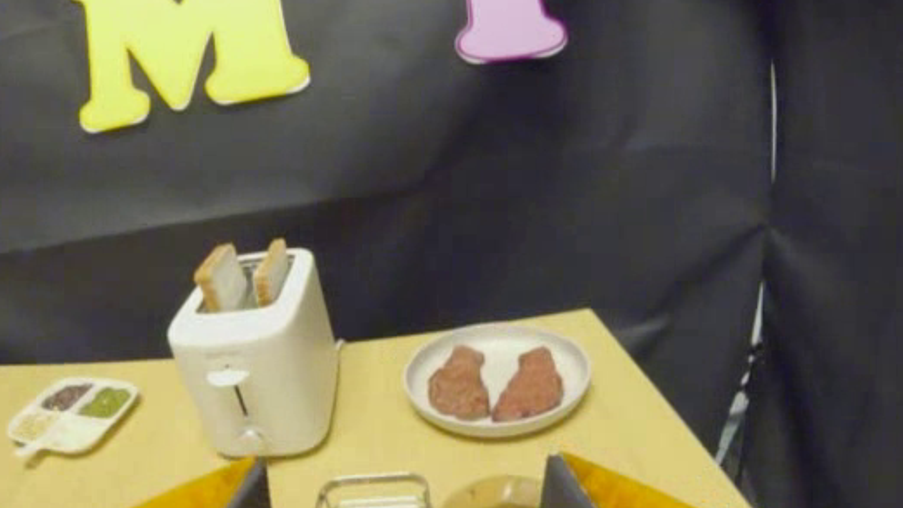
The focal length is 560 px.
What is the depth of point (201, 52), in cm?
73.8
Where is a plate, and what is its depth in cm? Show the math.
Position in the image: (501, 340)
Edges: (404, 380), (590, 380)
Span in the image = 590 - 404 = 186 px
Physical span ≈ 19.6 cm
Distance from the camera = focal length × physical span / span in the image = 560 × 19.6 / 186 = 59.0 cm
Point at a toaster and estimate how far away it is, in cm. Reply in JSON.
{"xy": [253, 354], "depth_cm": 45.8}
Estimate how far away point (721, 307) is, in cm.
88.7
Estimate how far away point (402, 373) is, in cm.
57.9
